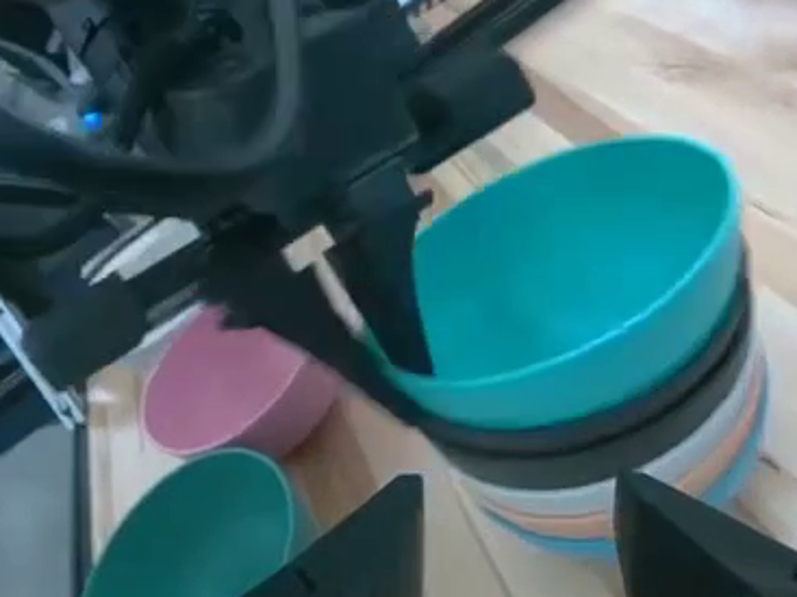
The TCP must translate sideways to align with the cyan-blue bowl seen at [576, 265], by five centimetres right.
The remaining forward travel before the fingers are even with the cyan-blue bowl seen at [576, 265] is twenty-three centimetres.
